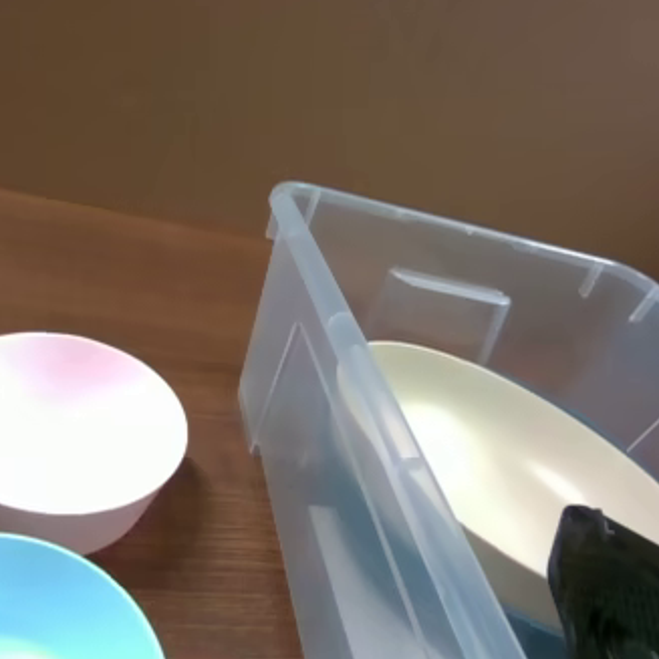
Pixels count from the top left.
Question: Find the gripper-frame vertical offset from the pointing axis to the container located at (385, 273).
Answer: down 0.093 m

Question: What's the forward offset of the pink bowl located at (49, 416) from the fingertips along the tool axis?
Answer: 0.213 m

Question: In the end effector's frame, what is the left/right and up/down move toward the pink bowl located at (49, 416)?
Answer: left 0.101 m; down 0.131 m

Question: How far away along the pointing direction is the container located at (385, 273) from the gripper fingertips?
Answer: 0.315 m

